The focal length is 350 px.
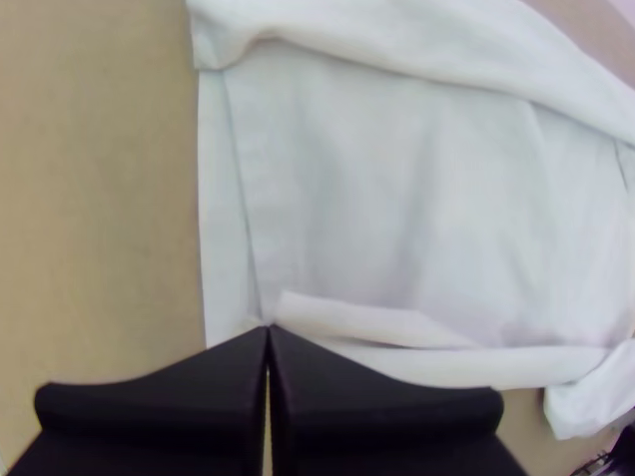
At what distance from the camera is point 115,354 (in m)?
0.178

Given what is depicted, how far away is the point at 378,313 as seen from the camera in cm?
21.0

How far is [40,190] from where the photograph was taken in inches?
6.10

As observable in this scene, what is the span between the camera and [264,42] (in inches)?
6.89

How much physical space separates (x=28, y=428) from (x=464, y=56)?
1.376ft

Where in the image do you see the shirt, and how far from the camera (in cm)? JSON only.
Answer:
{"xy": [430, 191], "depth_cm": 21.1}

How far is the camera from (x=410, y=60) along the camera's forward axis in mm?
192

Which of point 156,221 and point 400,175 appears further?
point 400,175

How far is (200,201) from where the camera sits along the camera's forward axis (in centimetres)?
18.0

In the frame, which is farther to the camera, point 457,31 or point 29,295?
point 457,31

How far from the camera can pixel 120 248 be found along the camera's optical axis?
172 mm

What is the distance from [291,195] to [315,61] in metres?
0.081

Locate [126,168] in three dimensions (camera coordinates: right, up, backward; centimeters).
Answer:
(-10.5, 4.0, -16.8)

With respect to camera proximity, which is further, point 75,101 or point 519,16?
point 519,16

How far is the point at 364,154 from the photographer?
0.646 ft

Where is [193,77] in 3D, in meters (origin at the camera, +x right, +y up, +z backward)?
(-0.068, 0.092, -0.171)

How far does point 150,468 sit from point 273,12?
0.586 ft

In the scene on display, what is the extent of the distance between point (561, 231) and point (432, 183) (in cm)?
14.8
